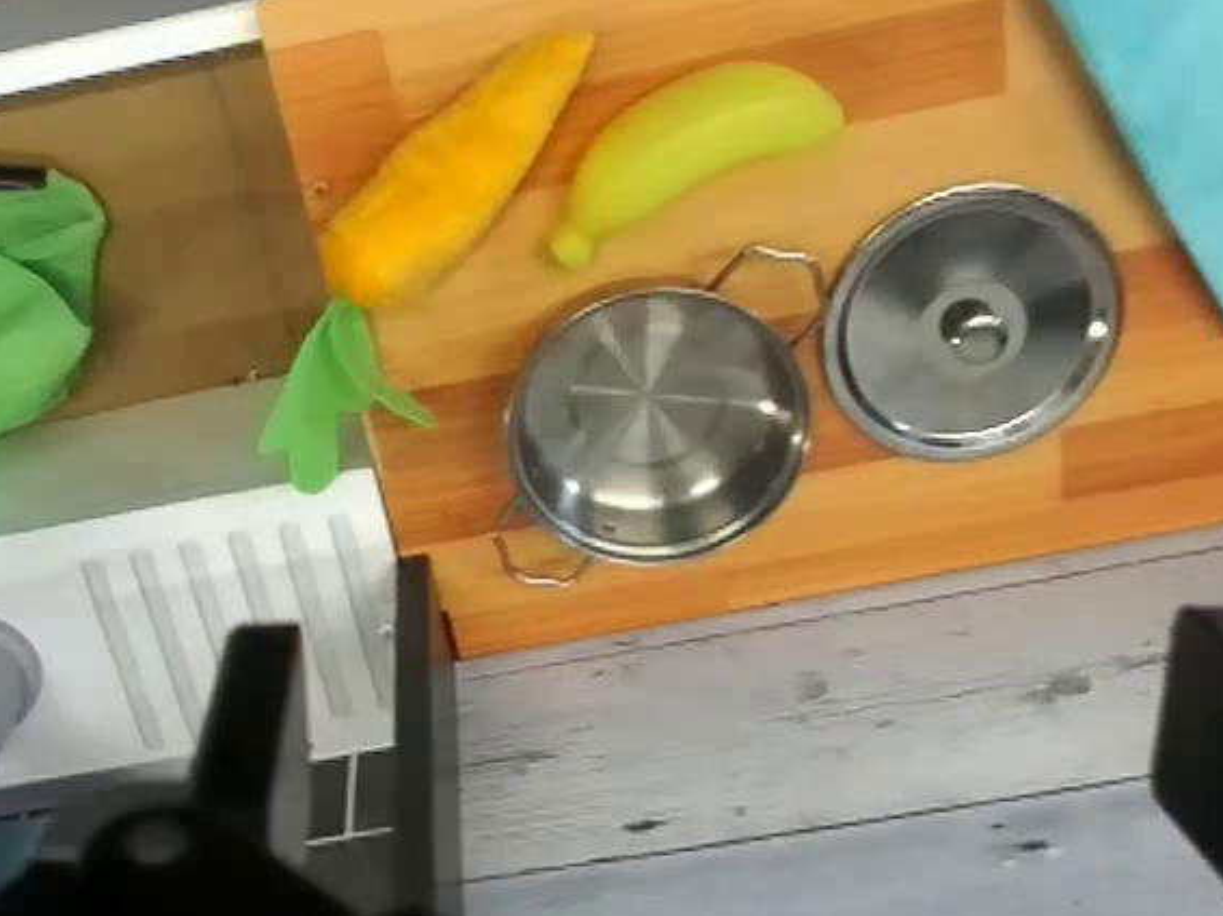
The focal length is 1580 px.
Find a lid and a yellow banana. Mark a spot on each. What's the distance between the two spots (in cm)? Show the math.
Lid: at (966, 342), depth ≈ 51.6 cm
Yellow banana: at (746, 111), depth ≈ 46.5 cm
Offset across the image ≈ 10.2 cm
Depth offset = 51.6 − 46.5 = 5.1 cm
Straight-line distance = √(offset across the image² + depth offset²) = √(10.2² + 5.1²) = 11.4 cm
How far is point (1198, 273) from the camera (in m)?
0.51
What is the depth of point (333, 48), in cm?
47.5
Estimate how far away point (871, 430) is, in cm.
52.7
